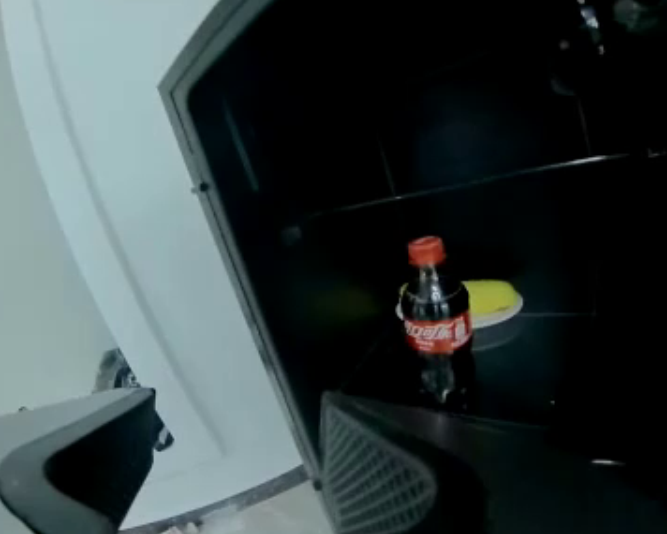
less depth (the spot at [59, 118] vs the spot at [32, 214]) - the spot at [59, 118]
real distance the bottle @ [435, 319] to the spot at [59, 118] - 30.8 inches
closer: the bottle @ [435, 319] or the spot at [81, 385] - the bottle @ [435, 319]
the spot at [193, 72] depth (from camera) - 6.9 inches
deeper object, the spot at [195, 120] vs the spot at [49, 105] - the spot at [49, 105]
